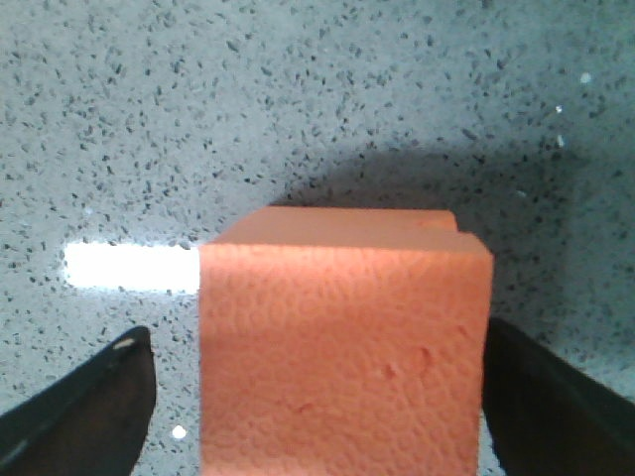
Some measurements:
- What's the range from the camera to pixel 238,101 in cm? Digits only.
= 15.7
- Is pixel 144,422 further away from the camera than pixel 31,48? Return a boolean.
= false
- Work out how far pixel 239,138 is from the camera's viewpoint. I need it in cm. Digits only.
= 15.9
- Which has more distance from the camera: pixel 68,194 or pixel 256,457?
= pixel 68,194
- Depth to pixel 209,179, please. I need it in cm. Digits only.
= 16.2
